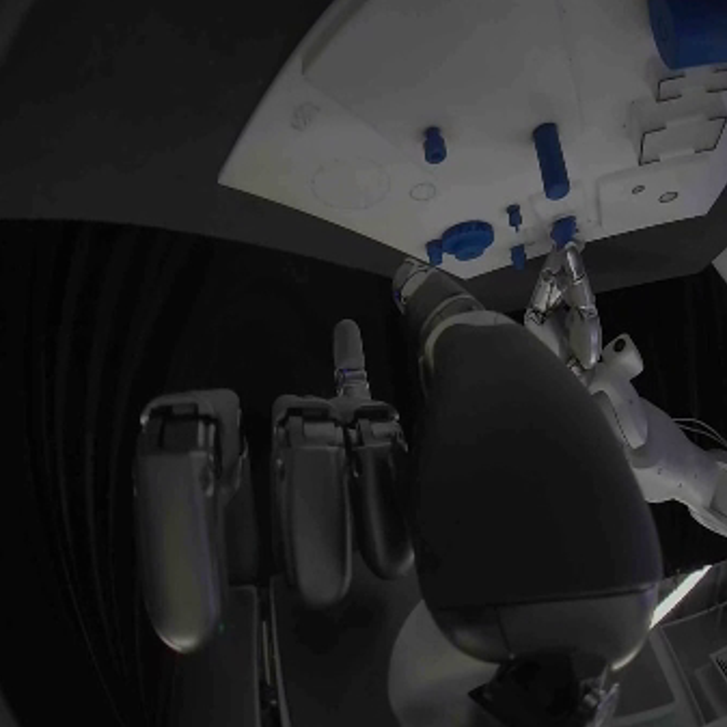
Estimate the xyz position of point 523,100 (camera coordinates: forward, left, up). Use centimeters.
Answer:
(11.7, -8.2, 11.8)

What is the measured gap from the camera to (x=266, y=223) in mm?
268

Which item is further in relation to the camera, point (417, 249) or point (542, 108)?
point (417, 249)

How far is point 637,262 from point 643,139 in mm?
422

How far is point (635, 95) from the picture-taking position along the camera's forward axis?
98 mm

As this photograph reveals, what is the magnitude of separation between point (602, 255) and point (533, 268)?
126mm

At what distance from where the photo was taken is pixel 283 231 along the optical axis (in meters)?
0.288

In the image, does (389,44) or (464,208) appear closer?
(389,44)

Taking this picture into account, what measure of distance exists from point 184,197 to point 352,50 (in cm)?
17.9

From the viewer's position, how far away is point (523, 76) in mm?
103

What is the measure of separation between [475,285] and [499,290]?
7.8 centimetres

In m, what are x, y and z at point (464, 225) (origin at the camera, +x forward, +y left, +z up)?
(0.280, -0.105, 0.119)

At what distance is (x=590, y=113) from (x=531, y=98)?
2.42 inches

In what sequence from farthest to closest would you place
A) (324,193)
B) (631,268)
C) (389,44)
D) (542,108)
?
(631,268) > (324,193) > (542,108) > (389,44)

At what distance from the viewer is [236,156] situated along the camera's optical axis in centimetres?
17.3

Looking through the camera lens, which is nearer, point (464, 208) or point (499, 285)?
point (464, 208)

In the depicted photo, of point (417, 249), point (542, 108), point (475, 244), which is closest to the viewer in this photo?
point (542, 108)

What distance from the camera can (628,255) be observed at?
0.344 m

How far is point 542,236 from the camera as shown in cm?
30.2

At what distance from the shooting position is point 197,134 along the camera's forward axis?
0.506 feet

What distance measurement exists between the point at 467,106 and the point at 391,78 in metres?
0.045

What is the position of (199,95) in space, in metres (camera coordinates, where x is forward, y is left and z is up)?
(0.129, 0.101, 0.121)

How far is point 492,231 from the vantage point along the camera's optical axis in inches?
11.16
